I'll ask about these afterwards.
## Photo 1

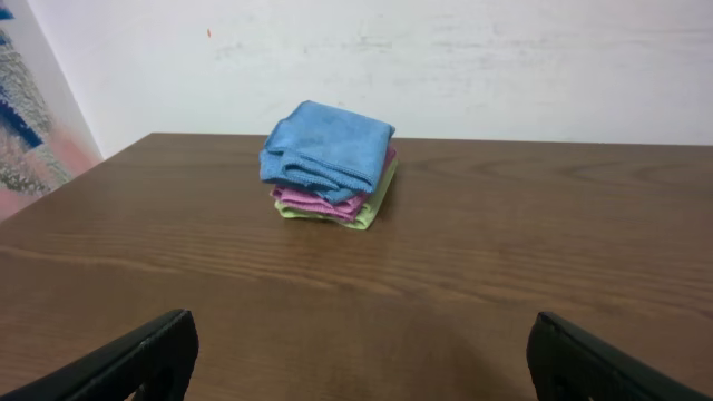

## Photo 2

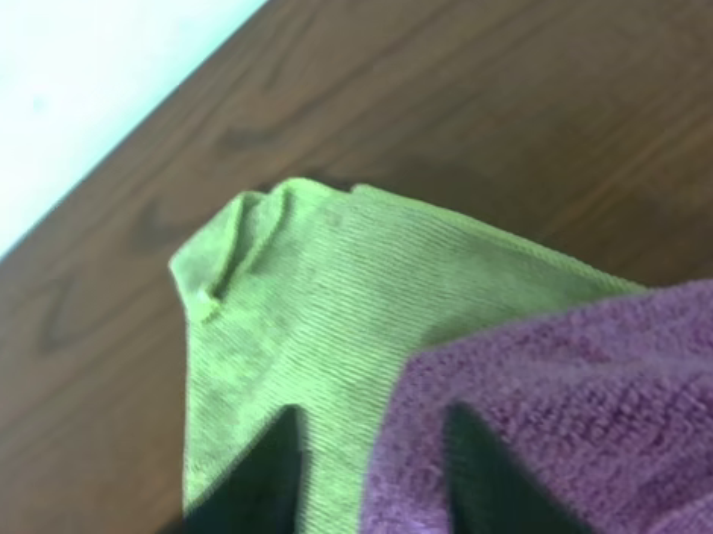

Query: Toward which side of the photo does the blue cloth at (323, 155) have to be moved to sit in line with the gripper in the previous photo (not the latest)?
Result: right
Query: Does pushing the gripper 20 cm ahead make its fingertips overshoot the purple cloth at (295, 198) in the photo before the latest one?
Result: No
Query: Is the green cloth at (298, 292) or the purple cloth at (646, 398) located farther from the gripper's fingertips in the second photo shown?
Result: green cloth
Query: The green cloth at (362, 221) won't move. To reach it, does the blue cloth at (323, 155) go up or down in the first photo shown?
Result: down
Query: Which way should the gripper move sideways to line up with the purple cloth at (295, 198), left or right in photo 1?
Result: left
